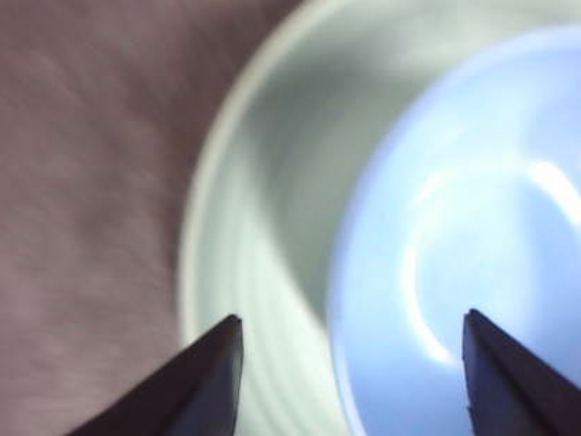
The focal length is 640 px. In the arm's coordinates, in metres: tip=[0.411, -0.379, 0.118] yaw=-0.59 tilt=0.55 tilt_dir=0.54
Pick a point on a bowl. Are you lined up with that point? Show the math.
Bowl: pixel (571, 262)
Spot straight below the gripper: (297, 306)
Offset right in the picture ≈ 0.100 m
Offset up in the picture ≈ 0.013 m
Picture right, in the arm's axes = (cos(yaw), sin(yaw)) = (cos(-0.59), sin(-0.59)) = (0.831, -0.556)
Picture up, in the arm's axes = (-sin(yaw), cos(yaw)) = (0.556, 0.831)
Move = offset right × picture right + offset up × picture up = 0.100 × (0.831, -0.556) + 0.013 × (0.556, 0.831) = (0.090, -0.045) m
Target = tip + move = (0.411, -0.379) + (0.090, -0.045) = (0.501, -0.424) m
Distance to move = √(0.090² + (-0.045)²) = 0.101 m
Lined up (within 0.02 m)? 0.101 ≥ 0.02, so no
